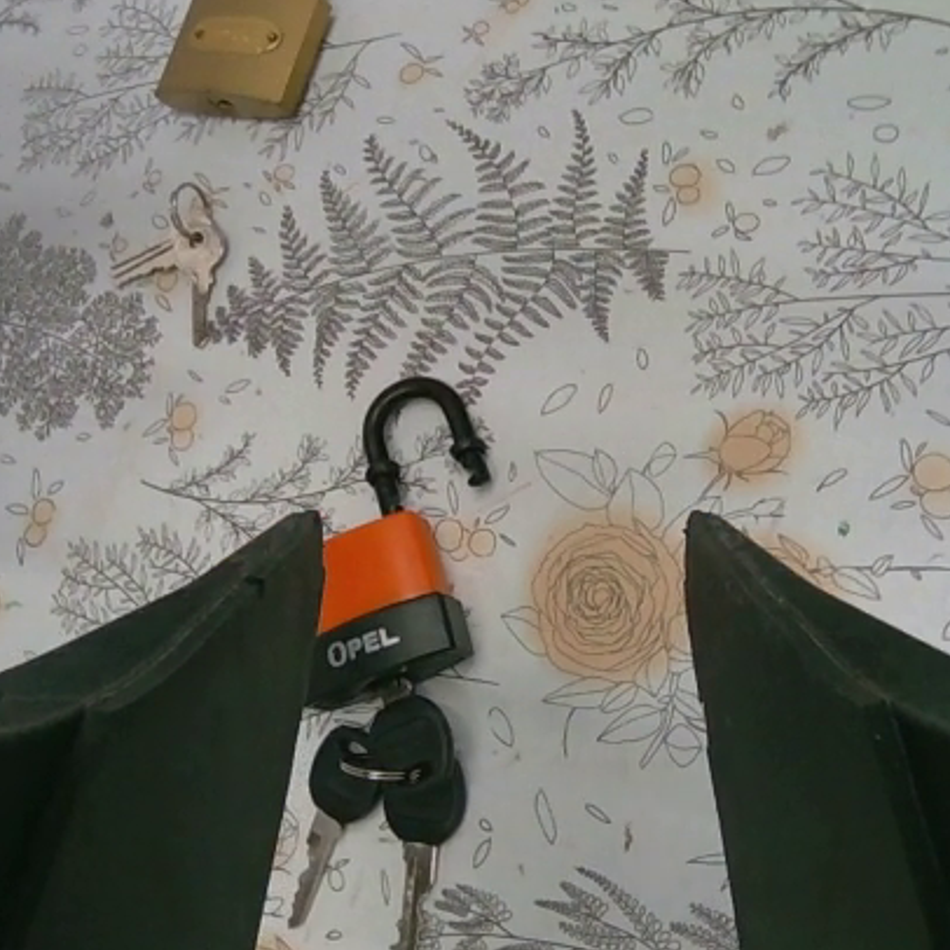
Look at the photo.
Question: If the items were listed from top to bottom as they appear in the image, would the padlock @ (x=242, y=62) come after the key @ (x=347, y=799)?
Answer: no

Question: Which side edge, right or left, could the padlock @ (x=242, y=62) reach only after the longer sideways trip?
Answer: right

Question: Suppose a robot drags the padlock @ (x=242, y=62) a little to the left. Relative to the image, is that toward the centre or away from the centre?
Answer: away from the centre

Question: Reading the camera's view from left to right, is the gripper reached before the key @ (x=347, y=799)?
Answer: no

